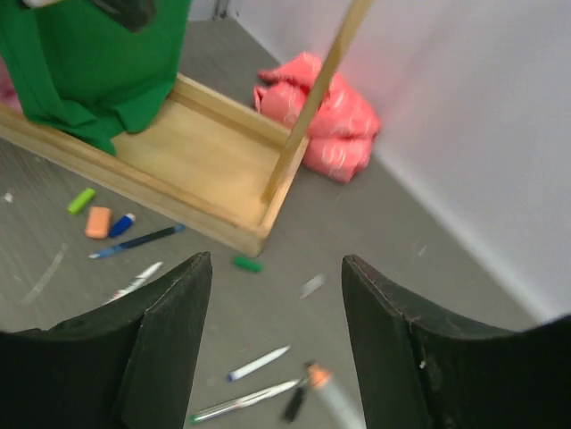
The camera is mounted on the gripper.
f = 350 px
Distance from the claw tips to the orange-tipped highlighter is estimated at 331 mm.
